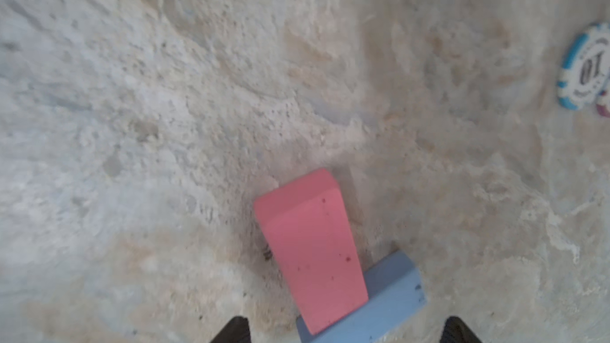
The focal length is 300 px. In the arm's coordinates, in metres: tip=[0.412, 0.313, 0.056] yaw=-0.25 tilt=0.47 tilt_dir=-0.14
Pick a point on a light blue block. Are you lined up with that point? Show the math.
Light blue block: pixel (371, 315)
Spot straight below the gripper: (318, 280)
Gap right in the picture ~ 0.024 m
Gap up in the picture ~ -0.030 m
Picture right, in the arm's axes = (cos(yaw), sin(yaw)) = (cos(-0.25), sin(-0.25)) = (0.969, -0.247)
Picture up, in the arm's axes = (-sin(yaw), cos(yaw)) = (0.247, 0.969)
Move = gap right * picture right + gap up * picture up = 0.024 * (0.969, -0.247) + (-0.030) * (0.247, 0.969) = (0.016, -0.035) m
New position = tip + move = (0.412, 0.313) + (0.016, -0.035) = (0.428, 0.278) m
Distance to move = sqrt(0.016**2 + (-0.035)**2) = 0.038 m
Lined up (within 0.02 m)? 0.038 >= 0.02, so no
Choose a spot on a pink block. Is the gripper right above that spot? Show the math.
Pink block: pixel (311, 245)
Spot straight below the gripper: (318, 280)
Gap right in the picture ~ -0.002 m
Gap up in the picture ~ 0.016 m
Picture right, in the arm's axes = (cos(yaw), sin(yaw)) = (cos(-0.25), sin(-0.25)) = (0.969, -0.247)
Picture up, in the arm's axes = (-sin(yaw), cos(yaw)) = (0.247, 0.969)
Move = gap right * picture right + gap up * picture up = -0.002 * (0.969, -0.247) + 0.016 * (0.247, 0.969) = (0.002, 0.016) m
New position = tip + move = (0.412, 0.313) + (0.002, 0.016) = (0.414, 0.329) m
Distance to move = sqrt(0.002**2 + 0.016**2) = 0.016 m
Lined up (within 0.02 m)? 0.016 < 0.02, so yes
